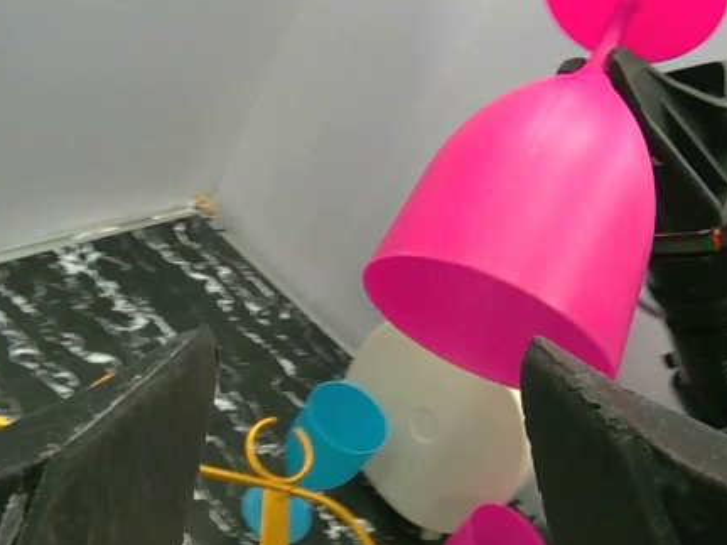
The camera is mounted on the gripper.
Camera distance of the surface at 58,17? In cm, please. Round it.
67 cm.
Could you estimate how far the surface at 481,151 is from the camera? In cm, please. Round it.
19 cm.
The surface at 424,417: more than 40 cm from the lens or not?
Yes.
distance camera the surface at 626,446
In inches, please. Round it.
3 in.
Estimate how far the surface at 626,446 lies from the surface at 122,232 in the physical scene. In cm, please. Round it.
92 cm.
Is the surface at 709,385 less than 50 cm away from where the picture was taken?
Yes.
